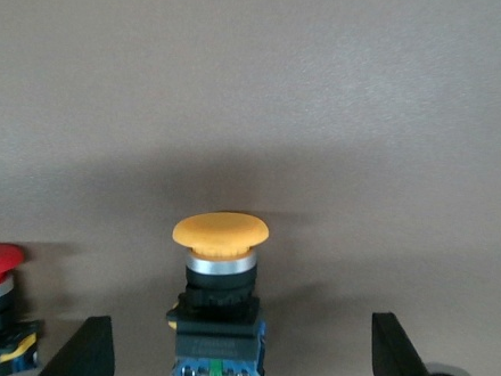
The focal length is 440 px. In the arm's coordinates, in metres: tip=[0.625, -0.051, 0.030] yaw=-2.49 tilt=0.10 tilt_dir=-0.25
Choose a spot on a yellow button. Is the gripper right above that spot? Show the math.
Yellow button: at (220, 309)
Where the gripper would land: (248, 302)
Error right in the picture: about -0.011 m
Error up in the picture: about -0.002 m
Picture right, in the arm's axes = (cos(yaw), sin(yaw)) = (cos(-2.49), sin(-2.49)) = (-0.795, -0.606)
Picture up, in the arm's axes = (-sin(yaw), cos(yaw)) = (0.606, -0.795)
Move = error right * picture right + error up * picture up = -0.011 * (-0.795, -0.606) + (-0.002) * (0.606, -0.795) = (0.008, 0.008) m
New position = tip + move = (0.625, -0.051) + (0.008, 0.008) = (0.633, -0.043) m
Distance to move = sqrt(0.008^2 + 0.008^2) = 0.011 m
Lined up (within 0.02 m)? 0.011 < 0.02, so yes
